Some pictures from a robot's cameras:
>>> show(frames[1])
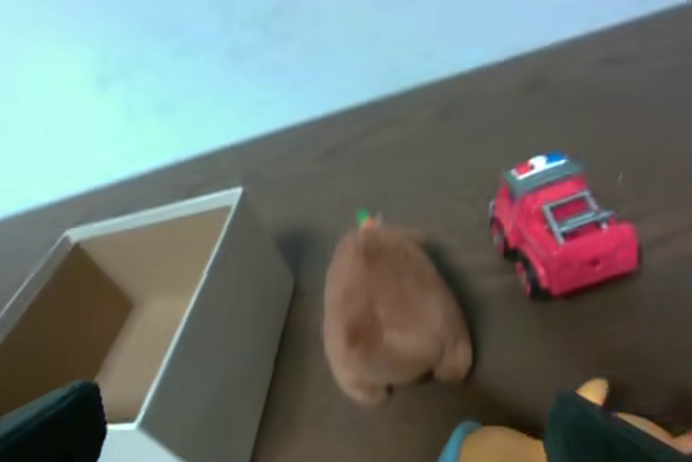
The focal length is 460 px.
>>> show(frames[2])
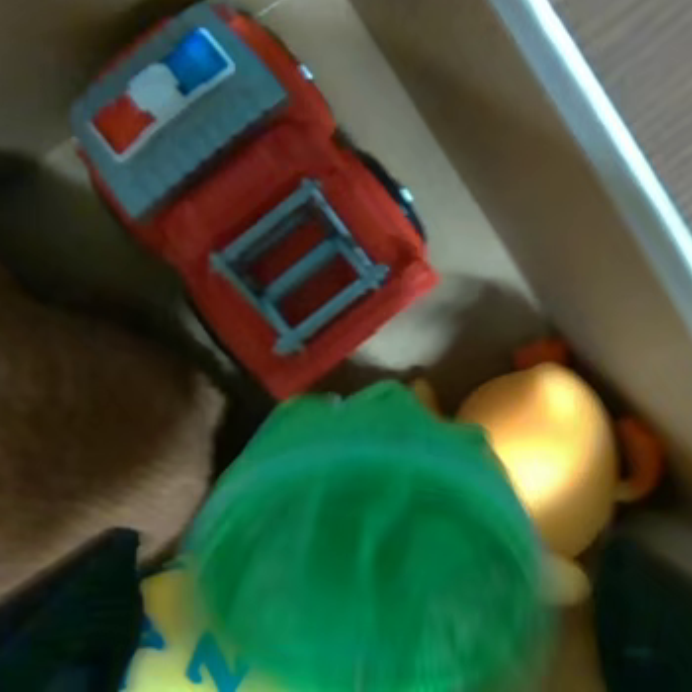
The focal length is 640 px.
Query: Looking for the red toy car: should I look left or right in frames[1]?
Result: Right.
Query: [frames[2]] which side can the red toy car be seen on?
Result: Left.
